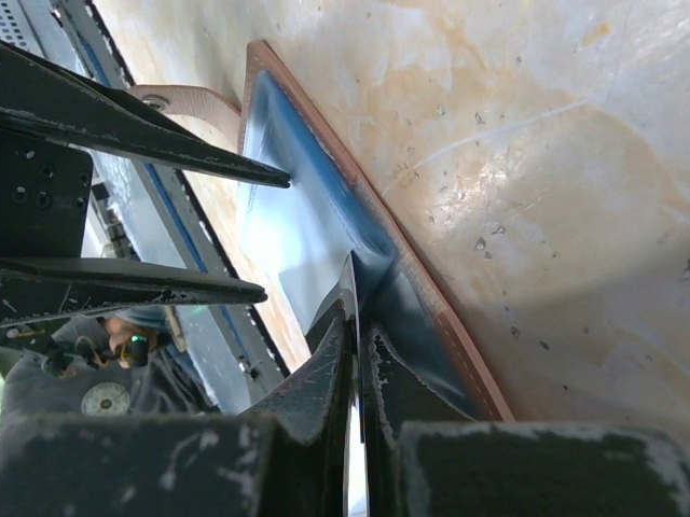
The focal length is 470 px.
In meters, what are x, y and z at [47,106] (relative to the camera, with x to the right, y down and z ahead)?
(-0.074, -0.038, 0.121)

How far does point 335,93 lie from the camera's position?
12.3cm

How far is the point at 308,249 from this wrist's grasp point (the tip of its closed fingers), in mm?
35

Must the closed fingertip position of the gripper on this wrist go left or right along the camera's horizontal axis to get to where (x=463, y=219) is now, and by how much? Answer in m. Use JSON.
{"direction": "right", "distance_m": 0.021}

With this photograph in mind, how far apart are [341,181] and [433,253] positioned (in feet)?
0.114

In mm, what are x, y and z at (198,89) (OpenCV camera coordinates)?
(-59, -68, 192)

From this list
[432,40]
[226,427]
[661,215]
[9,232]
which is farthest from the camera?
[9,232]

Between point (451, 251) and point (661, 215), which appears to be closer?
point (661, 215)

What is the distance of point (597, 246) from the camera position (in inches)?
2.94

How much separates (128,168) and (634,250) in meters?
0.500

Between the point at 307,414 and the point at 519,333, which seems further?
the point at 519,333

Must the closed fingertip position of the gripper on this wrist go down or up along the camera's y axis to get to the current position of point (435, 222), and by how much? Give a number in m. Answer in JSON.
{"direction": "up", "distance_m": 0.030}

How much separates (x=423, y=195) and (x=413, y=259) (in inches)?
0.70

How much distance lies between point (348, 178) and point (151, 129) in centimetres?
5.6

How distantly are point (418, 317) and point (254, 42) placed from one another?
0.097 m

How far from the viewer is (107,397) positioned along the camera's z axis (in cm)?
109.2

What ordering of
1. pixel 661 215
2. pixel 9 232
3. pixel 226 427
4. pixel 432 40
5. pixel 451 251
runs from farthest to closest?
pixel 9 232
pixel 451 251
pixel 432 40
pixel 661 215
pixel 226 427

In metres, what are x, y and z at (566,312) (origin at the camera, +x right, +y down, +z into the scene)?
(0.042, 0.010, 0.086)

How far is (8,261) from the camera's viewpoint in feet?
0.429

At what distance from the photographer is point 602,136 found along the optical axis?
2.63 inches

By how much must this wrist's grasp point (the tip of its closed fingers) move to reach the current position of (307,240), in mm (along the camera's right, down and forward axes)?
(-18, -28, 14)

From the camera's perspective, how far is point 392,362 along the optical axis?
10.3cm

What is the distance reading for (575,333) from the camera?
0.284ft

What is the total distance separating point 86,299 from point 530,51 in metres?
0.124

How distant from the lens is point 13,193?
0.153 metres

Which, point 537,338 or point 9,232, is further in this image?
point 9,232

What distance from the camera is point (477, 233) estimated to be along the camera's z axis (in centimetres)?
9.8
